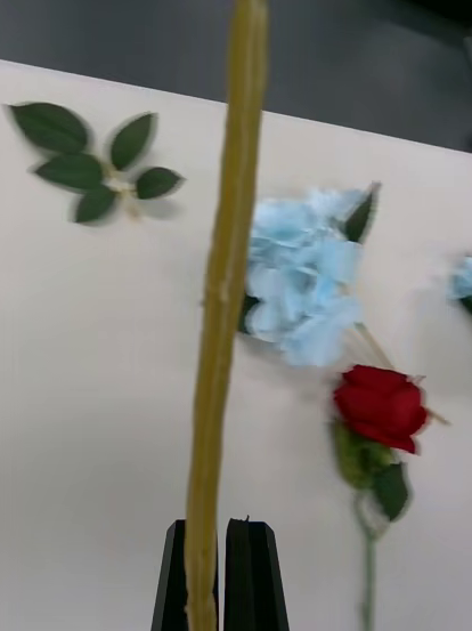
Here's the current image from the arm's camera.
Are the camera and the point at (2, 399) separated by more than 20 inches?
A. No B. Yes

A. No

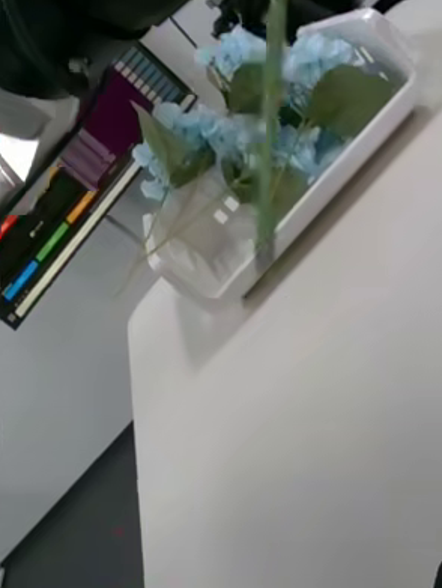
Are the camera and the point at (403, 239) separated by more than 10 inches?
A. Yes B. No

A. Yes

